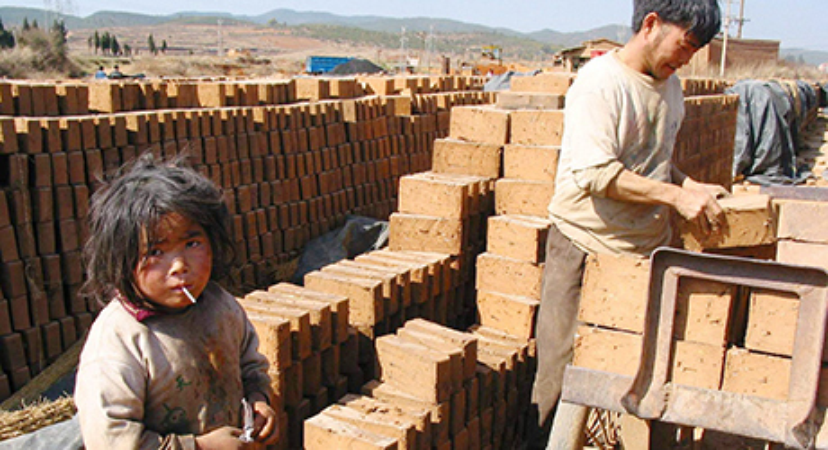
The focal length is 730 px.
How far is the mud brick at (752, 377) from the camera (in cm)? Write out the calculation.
Edge pixels: (724, 368), (789, 379)
Actual size ≈ 23.1 cm
Size in the image = √((789 − 724)² + (379 − 368)²) = 66 px
Depth = focal length × actual size / size in the image = 730 × 23.1 / 66 = 255.5 cm
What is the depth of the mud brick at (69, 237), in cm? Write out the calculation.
Edge pixels: (66, 219), (70, 251)
Actual size ≈ 25.4 cm
Size in the image = √((70 − 66)² + (251 − 219)²) = 32 px
Depth = focal length × actual size / size in the image = 730 × 25.4 / 32 = 579.4 cm
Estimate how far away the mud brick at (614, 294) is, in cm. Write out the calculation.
Edge pixels: (621, 254), (621, 330)
Actual size ≈ 29.9 cm
Size in the image = 330 − 254 = 76 px
Depth = focal length × actual size / size in the image = 730 × 29.9 / 76 = 287.2 cm
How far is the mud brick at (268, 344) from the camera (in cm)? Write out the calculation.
Edge pixels: (253, 311), (273, 371)
Actual size ≈ 32.4 cm
Size in the image = √((273 − 253)² + (371 − 311)²) = 63 px
Depth = focal length × actual size / size in the image = 730 × 32.4 / 63 = 375.4 cm
